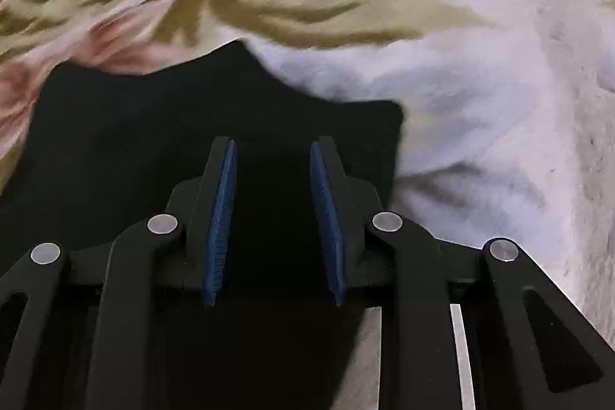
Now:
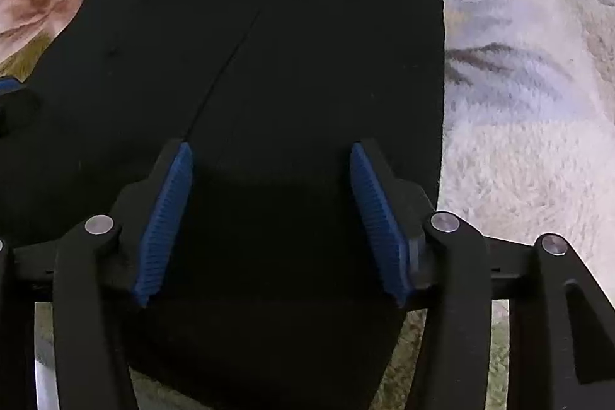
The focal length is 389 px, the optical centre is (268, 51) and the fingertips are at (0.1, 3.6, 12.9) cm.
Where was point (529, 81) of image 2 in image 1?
[490, 223]
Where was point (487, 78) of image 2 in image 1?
[442, 219]
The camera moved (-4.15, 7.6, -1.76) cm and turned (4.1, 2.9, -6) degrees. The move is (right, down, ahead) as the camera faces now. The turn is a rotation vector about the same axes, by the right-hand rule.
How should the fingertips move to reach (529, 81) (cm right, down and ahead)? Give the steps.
Match in image 1: (490, 223)
Lens distortion: too large to triangulate
Depth by eye ≈ 15.0 cm
Right of the camera ≈ 12.1 cm
Down from the camera ≈ 1.4 cm
Offset = (right, down, depth) − fingertips = (12.1, 1.4, 15.0) − (0.1, 3.6, 12.9) = (12.0, -2.2, 2.1) cm
Is that point where the fingertips would close? no
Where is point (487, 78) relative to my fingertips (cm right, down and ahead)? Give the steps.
Match in image 1: (442, 219)
Lens distortion: too large to triangulate
Depth by eye ≈ 15.8 cm
Right of the camera ≈ 10.1 cm
Down from the camera ≈ 1.2 cm
Offset = (right, down, depth) − fingertips = (10.1, 1.2, 15.8) − (0.1, 3.6, 12.9) = (10.0, -2.4, 2.9) cm
Is that point where the fingertips would close? no
